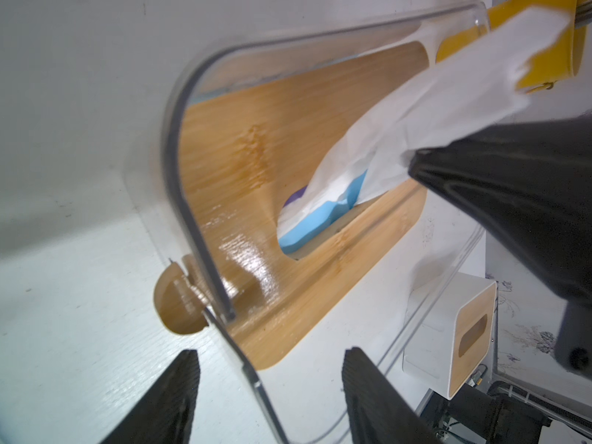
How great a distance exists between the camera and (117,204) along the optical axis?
0.125 m

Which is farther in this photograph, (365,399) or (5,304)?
(5,304)

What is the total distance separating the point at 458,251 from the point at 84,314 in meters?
0.537

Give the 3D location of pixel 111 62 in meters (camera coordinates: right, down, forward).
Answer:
(-0.094, -0.076, 0.116)

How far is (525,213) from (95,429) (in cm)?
22.0

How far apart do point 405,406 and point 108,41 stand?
0.604 ft

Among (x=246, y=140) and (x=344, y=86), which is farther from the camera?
(x=344, y=86)

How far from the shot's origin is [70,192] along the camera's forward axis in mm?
111

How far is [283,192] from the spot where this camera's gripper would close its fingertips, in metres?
0.061

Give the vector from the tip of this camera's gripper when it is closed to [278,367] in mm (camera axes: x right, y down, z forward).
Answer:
(-7, 68, 121)

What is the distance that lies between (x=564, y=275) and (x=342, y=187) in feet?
0.252

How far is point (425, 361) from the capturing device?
0.356m

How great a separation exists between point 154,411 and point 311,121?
10.3 centimetres

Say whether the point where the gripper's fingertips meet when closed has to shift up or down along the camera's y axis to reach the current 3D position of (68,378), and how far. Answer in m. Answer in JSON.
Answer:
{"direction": "down", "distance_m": 0.027}

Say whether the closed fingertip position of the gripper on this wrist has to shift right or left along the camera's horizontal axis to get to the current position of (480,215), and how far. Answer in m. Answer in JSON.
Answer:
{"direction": "right", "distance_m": 0.072}

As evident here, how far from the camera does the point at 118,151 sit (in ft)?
0.402

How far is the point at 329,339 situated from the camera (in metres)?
0.259

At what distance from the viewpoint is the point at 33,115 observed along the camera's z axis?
10.0 centimetres

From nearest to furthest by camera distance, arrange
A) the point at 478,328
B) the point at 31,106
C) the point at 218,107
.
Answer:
the point at 218,107, the point at 31,106, the point at 478,328

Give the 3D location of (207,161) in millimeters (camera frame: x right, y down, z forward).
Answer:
(-28, -18, 76)

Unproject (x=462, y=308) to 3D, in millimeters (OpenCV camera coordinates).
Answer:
(208, 102, 336)

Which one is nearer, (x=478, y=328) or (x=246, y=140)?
(x=246, y=140)

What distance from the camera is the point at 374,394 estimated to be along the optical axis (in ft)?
0.236

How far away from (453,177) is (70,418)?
211mm

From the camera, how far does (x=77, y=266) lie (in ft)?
0.381

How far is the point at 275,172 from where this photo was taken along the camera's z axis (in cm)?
9.5

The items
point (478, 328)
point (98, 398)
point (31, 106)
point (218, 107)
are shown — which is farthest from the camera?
point (478, 328)
